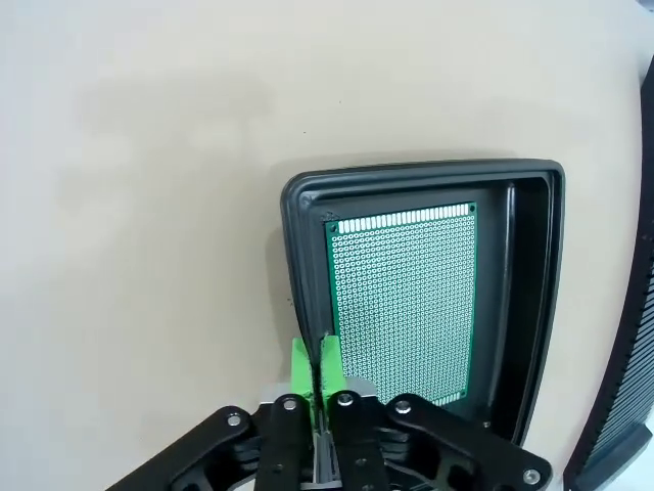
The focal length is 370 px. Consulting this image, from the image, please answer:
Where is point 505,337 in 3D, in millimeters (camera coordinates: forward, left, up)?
(185, -100, -48)

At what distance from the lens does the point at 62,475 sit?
0.457ft

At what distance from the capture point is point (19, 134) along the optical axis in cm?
10.5

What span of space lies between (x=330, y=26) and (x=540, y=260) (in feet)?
0.481

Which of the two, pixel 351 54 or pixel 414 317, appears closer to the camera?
pixel 351 54

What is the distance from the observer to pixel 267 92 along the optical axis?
0.133 m

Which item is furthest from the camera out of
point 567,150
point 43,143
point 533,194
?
point 567,150

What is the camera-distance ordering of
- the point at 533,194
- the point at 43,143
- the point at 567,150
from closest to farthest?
the point at 43,143
the point at 533,194
the point at 567,150

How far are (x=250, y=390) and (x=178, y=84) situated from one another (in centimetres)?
13.4

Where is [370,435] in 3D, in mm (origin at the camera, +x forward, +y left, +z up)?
(87, -12, -48)

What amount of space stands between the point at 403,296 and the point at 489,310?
0.185 ft

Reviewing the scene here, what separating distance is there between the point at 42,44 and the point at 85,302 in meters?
0.109

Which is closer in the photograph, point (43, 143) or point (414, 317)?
point (43, 143)

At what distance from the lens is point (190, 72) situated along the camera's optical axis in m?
0.122

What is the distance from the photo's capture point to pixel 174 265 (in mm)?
137

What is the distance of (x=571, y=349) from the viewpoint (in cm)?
23.2

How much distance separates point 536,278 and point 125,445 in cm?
22.4

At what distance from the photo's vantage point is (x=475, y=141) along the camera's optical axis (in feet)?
0.541

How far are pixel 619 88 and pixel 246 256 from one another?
0.285 meters

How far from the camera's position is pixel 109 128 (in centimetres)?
11.8

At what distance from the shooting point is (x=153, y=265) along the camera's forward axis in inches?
5.31

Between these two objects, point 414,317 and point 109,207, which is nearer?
point 109,207

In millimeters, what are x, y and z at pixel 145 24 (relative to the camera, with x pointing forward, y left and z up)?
(112, 69, 87)
